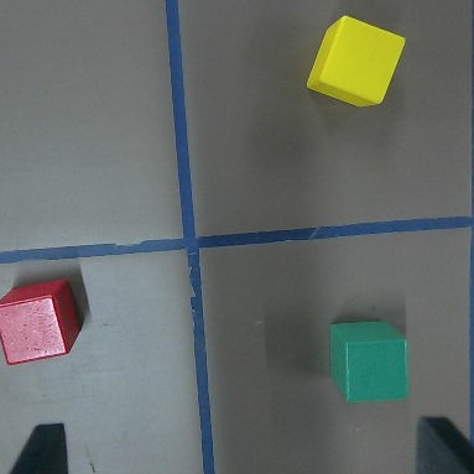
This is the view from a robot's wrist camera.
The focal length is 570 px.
[request] How far apart sideways are the gripper tips and the red block seen at (38, 324), and in what direction, in centimetres? Use signs: + is left.
[reply] 13.2
[request] Distance from the jaw tips to the red block seen at (38, 324) along the approach axis, in centimetres?
[reply] 27.3
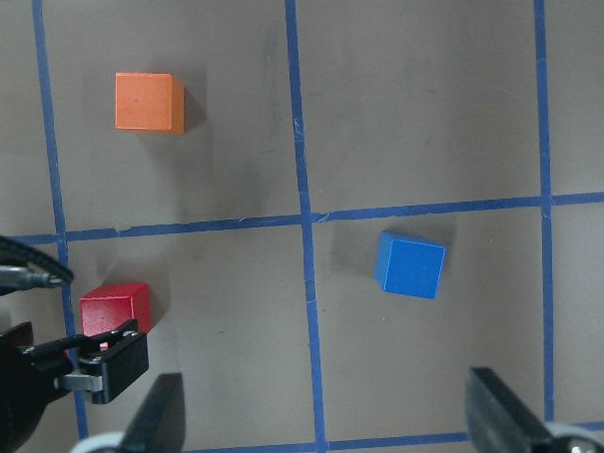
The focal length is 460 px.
[request] How far apart sideways are the gripper tips and the red block, and in what direction, in centimetres? Count left as positive.
[reply] 17.4
[request] Distance from the jaw tips to the red block along the approach axis, in centimetres?
[reply] 25.4
